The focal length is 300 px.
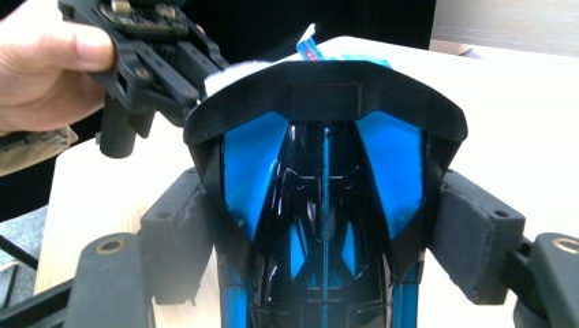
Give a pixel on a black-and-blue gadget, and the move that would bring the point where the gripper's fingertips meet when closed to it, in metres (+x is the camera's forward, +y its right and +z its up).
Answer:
(325,170), offset (-0.039, 0.000, 0.005)

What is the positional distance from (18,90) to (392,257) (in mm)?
212

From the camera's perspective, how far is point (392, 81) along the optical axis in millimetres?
67

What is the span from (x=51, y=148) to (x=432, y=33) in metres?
1.50

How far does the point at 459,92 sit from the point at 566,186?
181 millimetres

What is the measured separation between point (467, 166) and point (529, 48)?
1.29 metres

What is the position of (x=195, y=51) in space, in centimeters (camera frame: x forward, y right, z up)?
(17.9, -5.6, 6.8)

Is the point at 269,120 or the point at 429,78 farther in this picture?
the point at 429,78

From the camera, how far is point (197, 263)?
0.242ft

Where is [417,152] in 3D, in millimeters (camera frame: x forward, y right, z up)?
(73, 31, 3)

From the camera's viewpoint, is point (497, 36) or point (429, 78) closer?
point (429, 78)

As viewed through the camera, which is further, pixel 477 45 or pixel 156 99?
pixel 477 45

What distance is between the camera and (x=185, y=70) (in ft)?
0.59

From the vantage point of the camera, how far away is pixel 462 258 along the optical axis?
0.237ft

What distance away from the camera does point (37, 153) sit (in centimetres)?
21.7

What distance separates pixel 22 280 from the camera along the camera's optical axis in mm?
1318

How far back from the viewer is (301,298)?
0.08 meters

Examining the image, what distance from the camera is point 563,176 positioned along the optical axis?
241 mm
